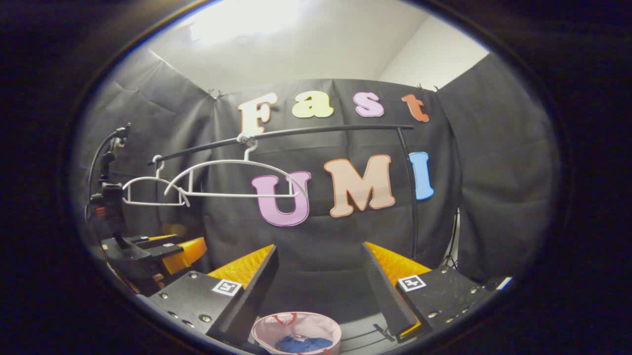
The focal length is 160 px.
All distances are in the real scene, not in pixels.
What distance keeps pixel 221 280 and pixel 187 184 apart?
0.804m

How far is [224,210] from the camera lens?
72.9 centimetres

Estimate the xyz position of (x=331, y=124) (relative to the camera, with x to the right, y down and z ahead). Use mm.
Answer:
(80, -355, 814)

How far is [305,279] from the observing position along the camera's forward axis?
0.656 metres

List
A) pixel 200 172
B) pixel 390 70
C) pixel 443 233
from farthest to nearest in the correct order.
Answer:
pixel 390 70 → pixel 443 233 → pixel 200 172

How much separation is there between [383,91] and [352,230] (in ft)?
3.448

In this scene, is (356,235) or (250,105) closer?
(356,235)

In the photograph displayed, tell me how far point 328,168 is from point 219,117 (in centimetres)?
76.8

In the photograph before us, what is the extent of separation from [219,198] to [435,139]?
1406mm

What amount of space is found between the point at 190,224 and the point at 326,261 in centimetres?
73.8

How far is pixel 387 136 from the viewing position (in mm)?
814

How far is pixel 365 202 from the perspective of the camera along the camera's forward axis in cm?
74.9

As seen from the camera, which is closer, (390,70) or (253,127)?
(253,127)

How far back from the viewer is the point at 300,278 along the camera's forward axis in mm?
657

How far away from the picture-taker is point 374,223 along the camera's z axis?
739 mm

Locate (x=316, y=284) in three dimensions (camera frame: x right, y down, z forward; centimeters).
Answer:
(-0.1, 60.0, 65.1)

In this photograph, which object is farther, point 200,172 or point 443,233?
point 443,233

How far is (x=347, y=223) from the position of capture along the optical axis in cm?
73.6

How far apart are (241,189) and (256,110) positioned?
52.7 cm

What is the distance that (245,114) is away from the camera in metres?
0.795

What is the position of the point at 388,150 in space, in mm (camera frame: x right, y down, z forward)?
(397, -194, 797)

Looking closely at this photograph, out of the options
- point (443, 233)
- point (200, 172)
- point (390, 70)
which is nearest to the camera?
point (200, 172)

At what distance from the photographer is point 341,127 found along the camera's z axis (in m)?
0.407
